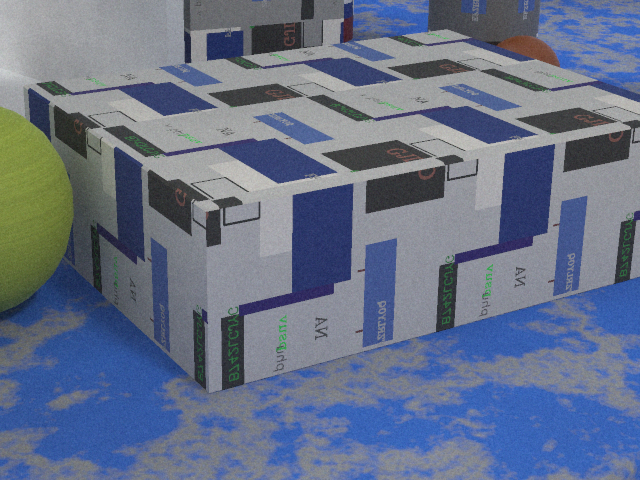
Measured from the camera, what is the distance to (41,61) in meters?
0.680

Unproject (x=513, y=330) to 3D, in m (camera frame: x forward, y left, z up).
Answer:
(0.441, -0.065, -0.031)

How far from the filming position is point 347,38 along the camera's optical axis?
820 millimetres

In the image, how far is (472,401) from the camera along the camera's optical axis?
39.6cm

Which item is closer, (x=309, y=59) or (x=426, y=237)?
(x=426, y=237)

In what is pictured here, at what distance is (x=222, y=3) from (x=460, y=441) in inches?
12.33

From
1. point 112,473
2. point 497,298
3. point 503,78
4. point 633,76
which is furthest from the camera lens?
point 633,76

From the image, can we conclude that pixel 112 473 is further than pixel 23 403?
No

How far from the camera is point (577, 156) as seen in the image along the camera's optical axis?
1.461ft

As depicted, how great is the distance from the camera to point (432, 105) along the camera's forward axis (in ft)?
1.559

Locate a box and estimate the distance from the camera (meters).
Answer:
(341, 195), 0.398 meters

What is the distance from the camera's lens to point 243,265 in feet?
1.270

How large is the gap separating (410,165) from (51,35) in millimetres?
315

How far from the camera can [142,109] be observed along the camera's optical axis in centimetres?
46.5

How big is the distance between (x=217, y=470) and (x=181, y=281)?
0.066 meters

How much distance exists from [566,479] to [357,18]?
57.0cm

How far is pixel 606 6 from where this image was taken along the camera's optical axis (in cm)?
93.1

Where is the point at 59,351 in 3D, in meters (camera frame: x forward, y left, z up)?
(0.422, 0.084, -0.036)
